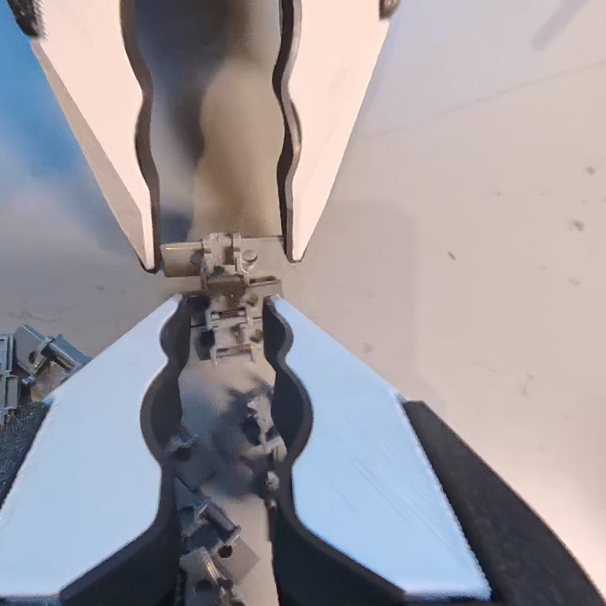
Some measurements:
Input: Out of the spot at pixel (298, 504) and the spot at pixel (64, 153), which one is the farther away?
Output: The spot at pixel (64, 153)
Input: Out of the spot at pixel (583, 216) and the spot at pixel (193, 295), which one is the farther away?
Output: The spot at pixel (583, 216)
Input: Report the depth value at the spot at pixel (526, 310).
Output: Approximately 17.6 cm
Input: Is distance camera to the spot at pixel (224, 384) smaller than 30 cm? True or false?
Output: True
